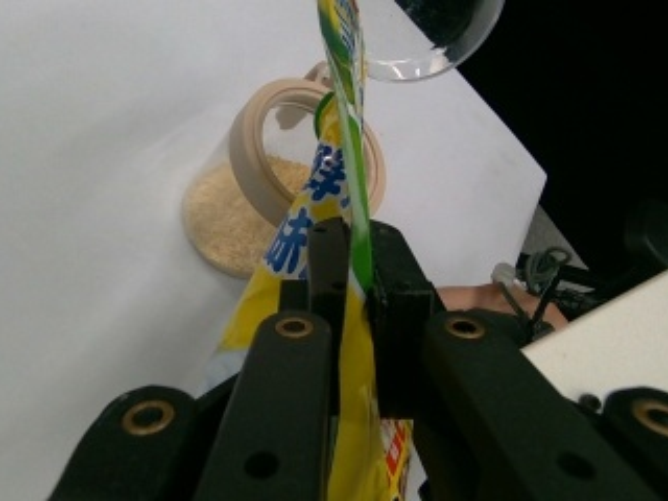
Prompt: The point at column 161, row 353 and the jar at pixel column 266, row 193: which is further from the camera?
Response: The point at column 161, row 353.

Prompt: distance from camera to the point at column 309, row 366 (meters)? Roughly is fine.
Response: 0.07 meters or so.

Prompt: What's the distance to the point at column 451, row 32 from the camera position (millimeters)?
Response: It's roughly 216 millimeters from the lens.

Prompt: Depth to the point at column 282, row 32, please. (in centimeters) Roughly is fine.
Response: Looks like 36 centimeters.

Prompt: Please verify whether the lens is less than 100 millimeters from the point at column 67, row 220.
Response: No

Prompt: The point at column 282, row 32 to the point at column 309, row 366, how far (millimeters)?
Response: I'd say 350 millimeters.

